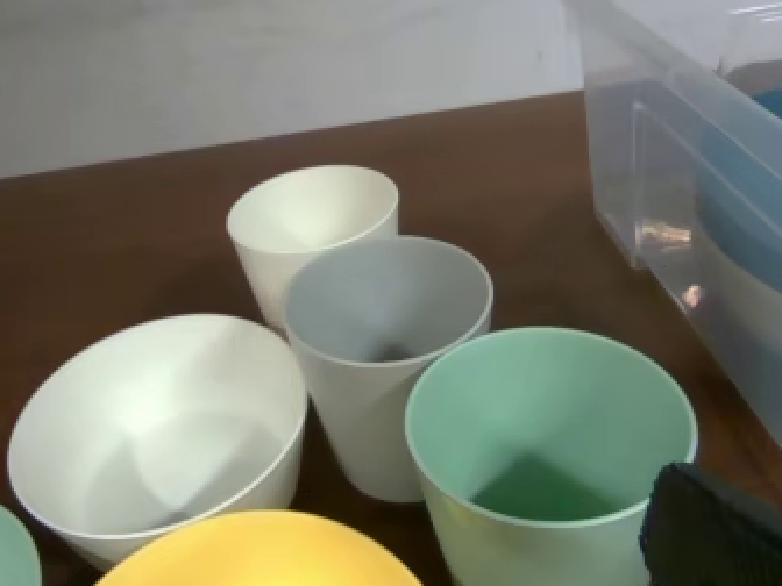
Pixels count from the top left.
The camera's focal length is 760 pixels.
What advance is still needed to bring the fingertips level with the mint cup at pixel (548, 415), in centimeters?
Answer:
Approx. 13.2 centimetres
Looking down the gripper's axis, how far ahead of the tips is the white bowl at pixel (164, 422), in centimeters?
Answer:
Approx. 21.1 centimetres
Going 8 centimetres along the direction the fingers point: short of the yellow bowl at pixel (268, 580) still? Answer yes or no.
Answer:
Yes
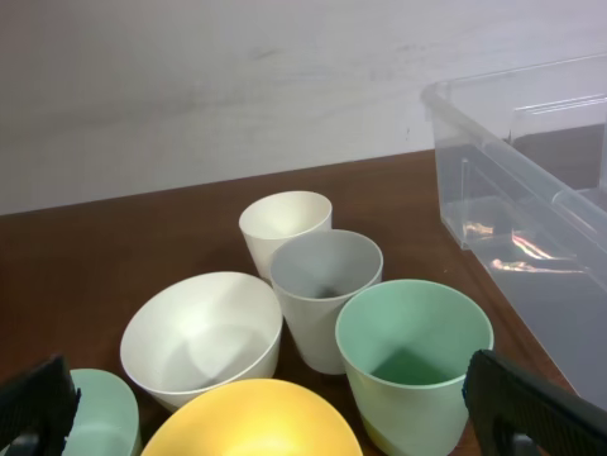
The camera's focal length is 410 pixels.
What advance is still needed to bring the fingertips level with the mint cup at pixel (412, 329), in centimeters?
Answer:
Approx. 13.1 centimetres
Looking down the gripper's axis, how far ahead of the tips is the white bowl at pixel (201, 337), in centimeters?
Answer:
Approx. 20.3 centimetres
Going 20 centimetres along the direction the fingers point: short of the yellow bowl at pixel (261, 417) still? Answer yes or no.
Answer:
No
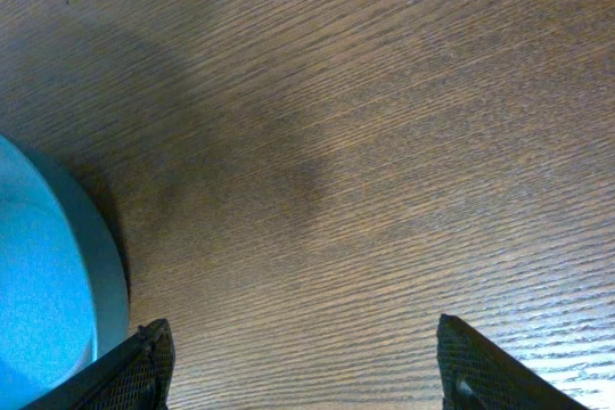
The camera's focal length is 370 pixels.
What advance is still needed to bring the fingertips level with the blue bowl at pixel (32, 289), in centimeters?
Answer:
Approx. 10.2 centimetres
